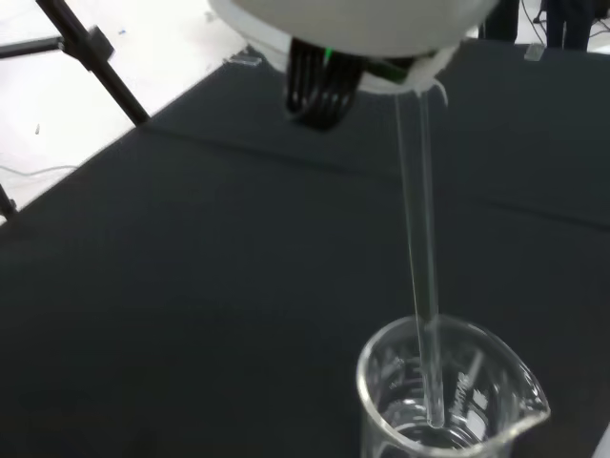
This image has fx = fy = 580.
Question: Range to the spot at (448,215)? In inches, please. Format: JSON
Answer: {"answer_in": 18.3}

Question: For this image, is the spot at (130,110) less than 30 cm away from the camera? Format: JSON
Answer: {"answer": false}

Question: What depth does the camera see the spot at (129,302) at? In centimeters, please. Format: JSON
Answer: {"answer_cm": 41.0}

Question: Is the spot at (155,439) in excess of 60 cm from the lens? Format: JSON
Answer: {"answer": false}

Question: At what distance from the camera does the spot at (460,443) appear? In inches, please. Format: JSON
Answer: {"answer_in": 11.7}

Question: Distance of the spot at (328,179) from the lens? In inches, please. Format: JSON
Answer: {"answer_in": 20.2}

